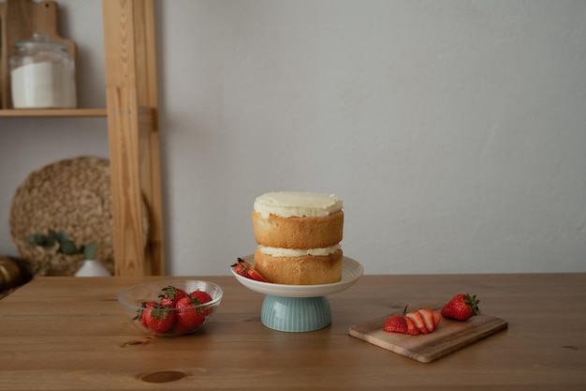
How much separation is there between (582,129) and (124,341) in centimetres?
169

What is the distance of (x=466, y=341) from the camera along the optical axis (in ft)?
3.32

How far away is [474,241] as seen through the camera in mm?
2010

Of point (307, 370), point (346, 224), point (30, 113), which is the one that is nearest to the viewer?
point (307, 370)

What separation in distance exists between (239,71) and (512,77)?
36.7 inches

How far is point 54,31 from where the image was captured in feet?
6.03

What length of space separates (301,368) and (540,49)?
1507 millimetres

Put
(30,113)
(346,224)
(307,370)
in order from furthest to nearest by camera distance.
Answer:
(346,224)
(30,113)
(307,370)

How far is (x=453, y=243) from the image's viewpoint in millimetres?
2010

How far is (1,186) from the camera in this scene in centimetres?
196

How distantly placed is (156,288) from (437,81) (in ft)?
3.98

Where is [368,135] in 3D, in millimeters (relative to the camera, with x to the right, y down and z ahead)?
(259, -206, 1944)

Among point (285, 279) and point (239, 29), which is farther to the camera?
point (239, 29)

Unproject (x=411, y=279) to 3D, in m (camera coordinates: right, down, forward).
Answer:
(0.30, 0.21, 1.42)

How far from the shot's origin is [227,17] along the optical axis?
1885mm

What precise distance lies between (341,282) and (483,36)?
1.25 m

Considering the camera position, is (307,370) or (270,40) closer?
(307,370)

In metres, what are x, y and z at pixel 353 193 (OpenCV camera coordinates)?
(0.21, -0.01, 1.97)

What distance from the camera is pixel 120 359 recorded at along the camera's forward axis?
96 centimetres

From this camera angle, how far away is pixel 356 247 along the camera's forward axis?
78.5 inches

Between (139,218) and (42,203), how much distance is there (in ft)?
1.48

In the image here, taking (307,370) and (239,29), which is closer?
(307,370)

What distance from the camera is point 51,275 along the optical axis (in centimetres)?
193
